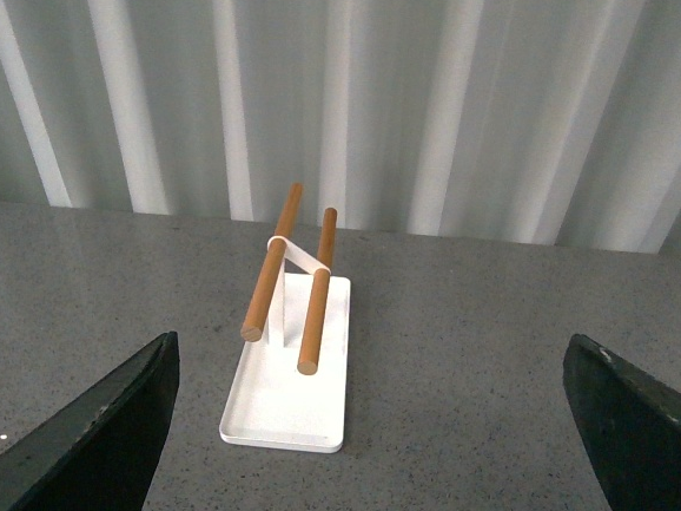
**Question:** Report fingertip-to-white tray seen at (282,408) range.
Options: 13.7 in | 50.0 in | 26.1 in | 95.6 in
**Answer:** 13.7 in

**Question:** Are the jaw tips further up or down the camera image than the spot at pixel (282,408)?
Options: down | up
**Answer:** up

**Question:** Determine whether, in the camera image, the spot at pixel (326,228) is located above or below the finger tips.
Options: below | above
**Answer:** above

